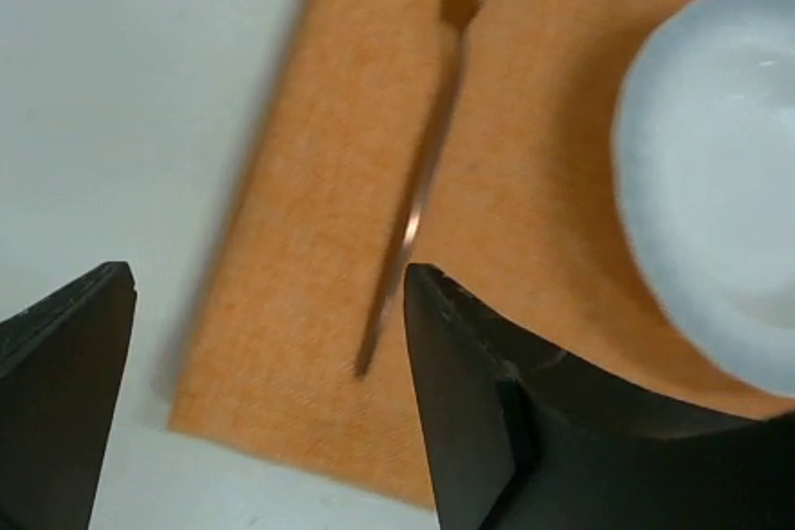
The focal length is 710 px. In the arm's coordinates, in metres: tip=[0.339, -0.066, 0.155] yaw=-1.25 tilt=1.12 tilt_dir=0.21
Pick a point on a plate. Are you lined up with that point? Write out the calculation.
Plate: pixel (747, 105)
Spot straight below the gripper: (222, 312)
Offset right in the image ≈ 0.248 m
Offset up in the image ≈ 0.098 m
Image right, in the arm's axes = (cos(yaw), sin(yaw)) = (cos(-1.25), sin(-1.25)) = (0.315, -0.949)
Image up, in the arm's axes = (-sin(yaw), cos(yaw)) = (0.949, 0.315)
Move = offset right * image right + offset up * image up = 0.248 * (0.315, -0.949) + 0.098 * (0.949, 0.315) = (0.171, -0.204) m
Goal = tip + move = (0.339, -0.066) + (0.171, -0.204) = (0.510, -0.270) m
Distance to move = sqrt(0.171^2 + (-0.204)^2) = 0.266 m
Lined up (within 0.02 m)? 0.266 >= 0.02, so no
